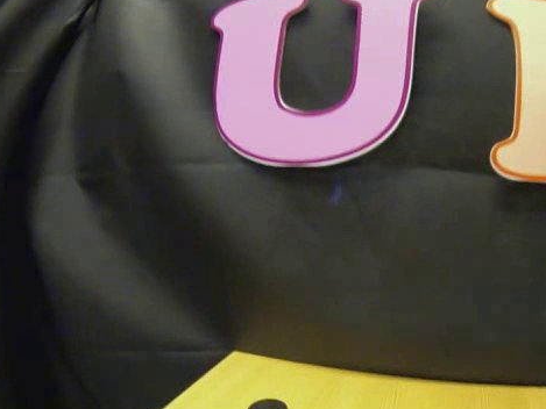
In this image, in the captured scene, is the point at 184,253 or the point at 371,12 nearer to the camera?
the point at 371,12

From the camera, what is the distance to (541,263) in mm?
334

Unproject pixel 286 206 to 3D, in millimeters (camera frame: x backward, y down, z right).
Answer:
(-468, 3, 17)

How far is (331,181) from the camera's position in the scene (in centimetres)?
44.0

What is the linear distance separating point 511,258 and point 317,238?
0.773 feet

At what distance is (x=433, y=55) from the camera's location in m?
0.386

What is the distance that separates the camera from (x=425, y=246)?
396 mm

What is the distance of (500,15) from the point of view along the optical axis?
0.349m

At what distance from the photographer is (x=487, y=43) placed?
1.176 feet

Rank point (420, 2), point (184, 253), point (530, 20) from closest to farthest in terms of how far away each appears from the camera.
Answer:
point (530, 20) < point (420, 2) < point (184, 253)

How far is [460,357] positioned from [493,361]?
0.045 m

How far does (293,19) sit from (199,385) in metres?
0.571

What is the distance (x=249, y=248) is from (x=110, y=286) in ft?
0.893

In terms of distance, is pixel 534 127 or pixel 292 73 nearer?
pixel 534 127

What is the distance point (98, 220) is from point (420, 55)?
550 millimetres

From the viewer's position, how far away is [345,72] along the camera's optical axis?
0.429 meters

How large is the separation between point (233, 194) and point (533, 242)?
38.0cm

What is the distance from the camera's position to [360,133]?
41.4cm

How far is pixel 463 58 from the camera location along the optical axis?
37.1 centimetres

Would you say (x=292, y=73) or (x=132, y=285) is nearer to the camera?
(x=292, y=73)

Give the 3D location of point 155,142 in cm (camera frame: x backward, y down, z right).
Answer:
(-55.3, -11.3, -18.7)

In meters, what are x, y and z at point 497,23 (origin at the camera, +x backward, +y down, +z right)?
(-0.352, -0.274, 0.235)

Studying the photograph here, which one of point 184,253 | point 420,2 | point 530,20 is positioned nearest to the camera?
point 530,20
